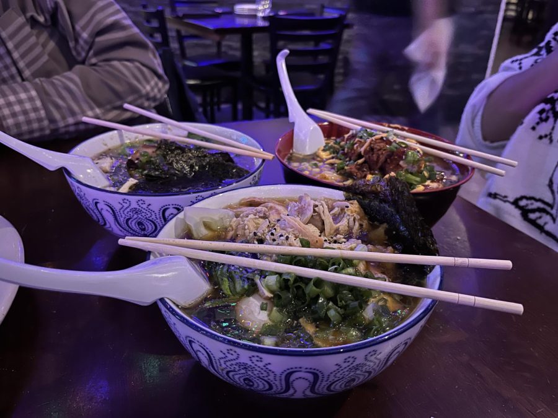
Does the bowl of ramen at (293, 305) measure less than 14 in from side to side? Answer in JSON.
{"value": true}
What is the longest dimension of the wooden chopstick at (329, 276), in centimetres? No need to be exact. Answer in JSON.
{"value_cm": 24}
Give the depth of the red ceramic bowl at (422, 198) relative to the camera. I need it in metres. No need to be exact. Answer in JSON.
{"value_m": 0.45}
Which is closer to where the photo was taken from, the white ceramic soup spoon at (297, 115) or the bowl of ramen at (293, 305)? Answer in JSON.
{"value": "bowl of ramen"}
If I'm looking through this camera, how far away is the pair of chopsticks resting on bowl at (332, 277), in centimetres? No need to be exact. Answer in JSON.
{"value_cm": 32}
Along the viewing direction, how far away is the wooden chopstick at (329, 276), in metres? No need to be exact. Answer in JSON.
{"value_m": 0.32}
